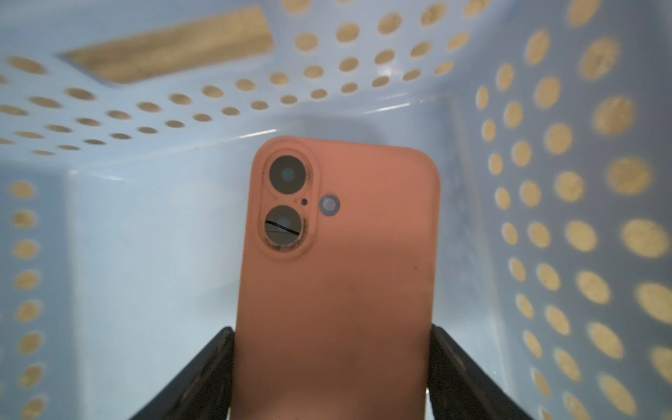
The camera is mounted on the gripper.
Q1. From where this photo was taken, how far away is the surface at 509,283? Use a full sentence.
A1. Judging by eye, the surface at 509,283 is 112 millimeters from the camera.

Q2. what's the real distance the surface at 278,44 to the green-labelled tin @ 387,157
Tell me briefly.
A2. The camera can't see the green-labelled tin from here.

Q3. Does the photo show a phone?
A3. Yes.

